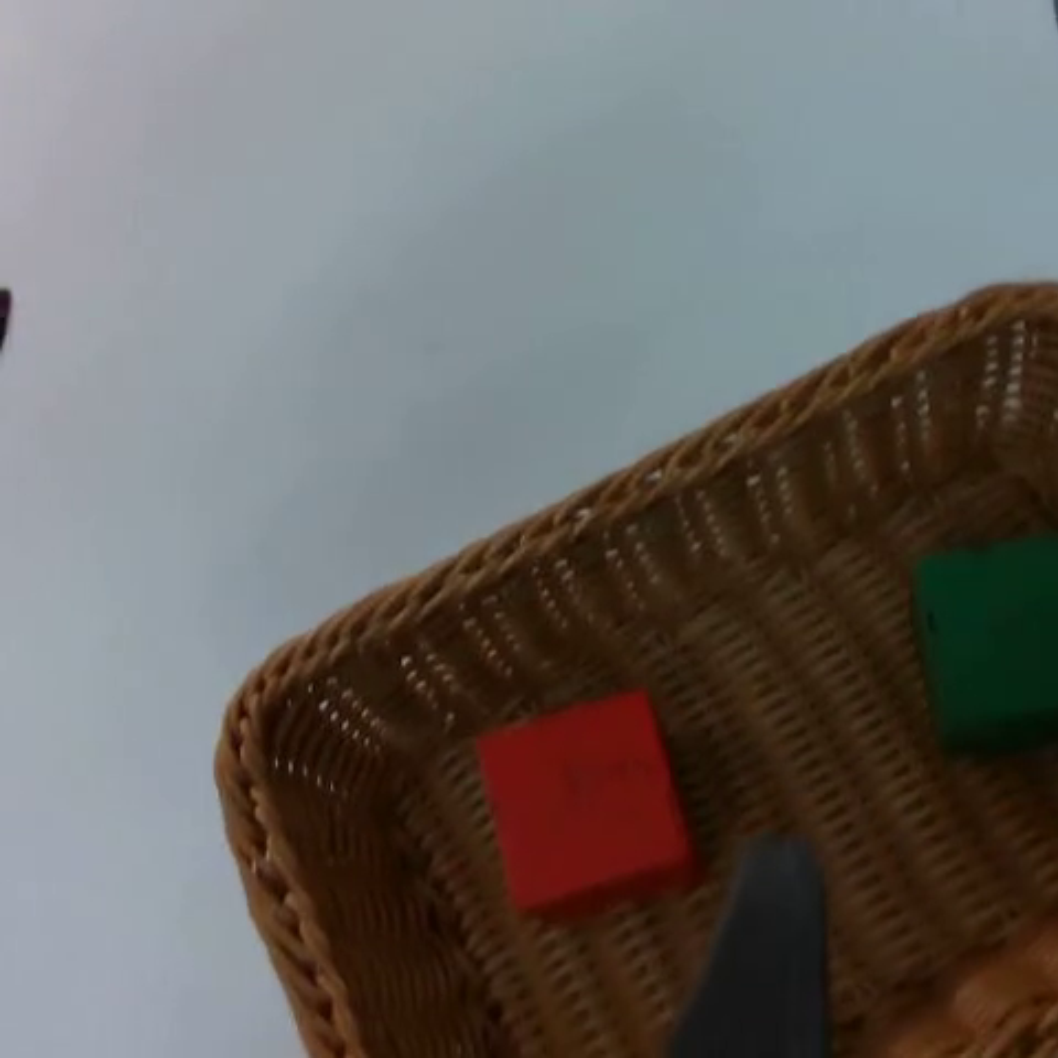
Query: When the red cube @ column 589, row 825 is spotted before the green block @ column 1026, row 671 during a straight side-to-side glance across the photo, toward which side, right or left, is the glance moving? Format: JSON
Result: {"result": "right"}
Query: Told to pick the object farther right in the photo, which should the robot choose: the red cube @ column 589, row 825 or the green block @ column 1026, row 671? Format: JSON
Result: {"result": "the green block"}
